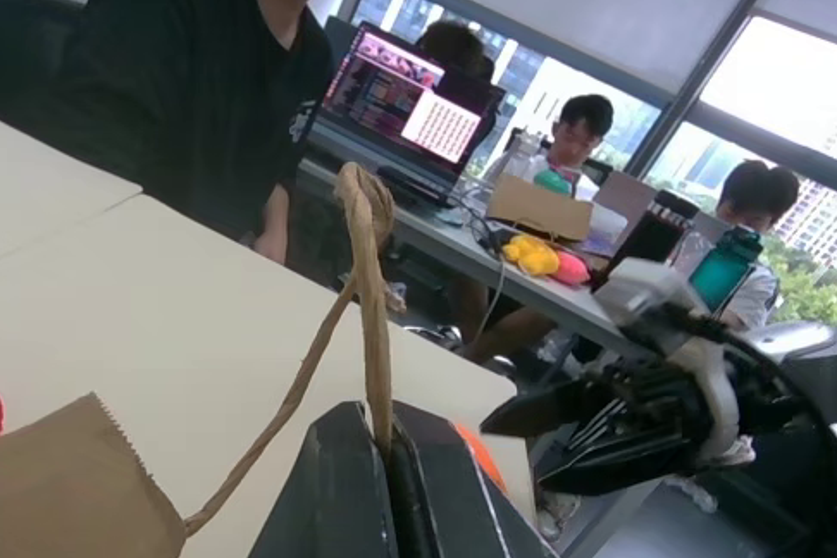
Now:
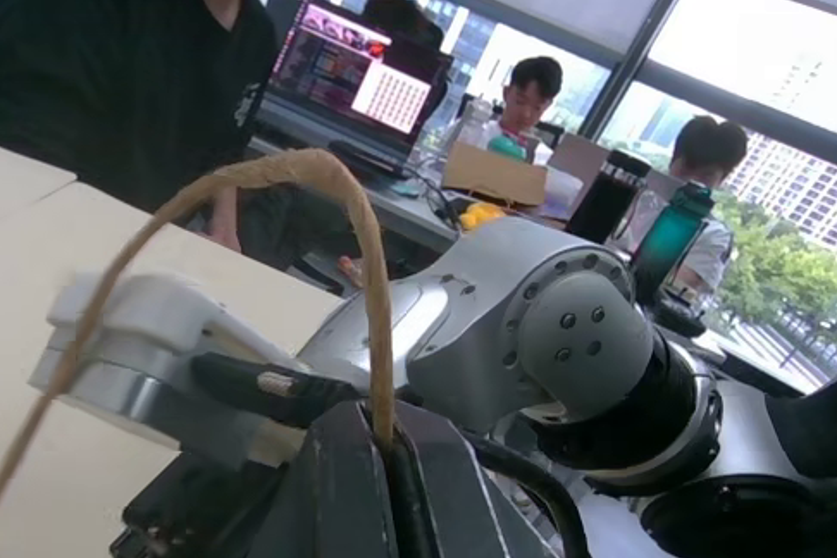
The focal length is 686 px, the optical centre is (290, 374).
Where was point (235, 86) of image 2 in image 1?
[290, 103]
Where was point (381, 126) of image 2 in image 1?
[429, 154]
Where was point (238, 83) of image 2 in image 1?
[293, 100]
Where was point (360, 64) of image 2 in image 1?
[413, 93]
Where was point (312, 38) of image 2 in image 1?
[366, 66]
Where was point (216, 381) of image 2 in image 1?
moved
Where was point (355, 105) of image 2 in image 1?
[405, 133]
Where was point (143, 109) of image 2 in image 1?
[205, 127]
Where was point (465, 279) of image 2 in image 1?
moved
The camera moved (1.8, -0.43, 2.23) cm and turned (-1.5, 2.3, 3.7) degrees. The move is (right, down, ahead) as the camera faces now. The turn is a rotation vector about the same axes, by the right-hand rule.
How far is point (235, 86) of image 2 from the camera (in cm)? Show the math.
In image 1: (290, 103)
Lens distortion: small
Without the rotation = (290, 103) rotated by (1.5, -2.3, -3.7) degrees = (244, 83)
Parallax in x = 244 - 235 = 9 px, too small to triangulate
Depth ≈ 99.0 cm
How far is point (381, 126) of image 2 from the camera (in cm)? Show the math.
In image 1: (429, 154)
Lens distortion: small
Without the rotation = (429, 154) rotated by (1.5, -2.3, -3.7) degrees = (387, 128)
Parallax in x = 387 - 381 = 6 px, too small to triangulate
Depth ≈ 142.6 cm
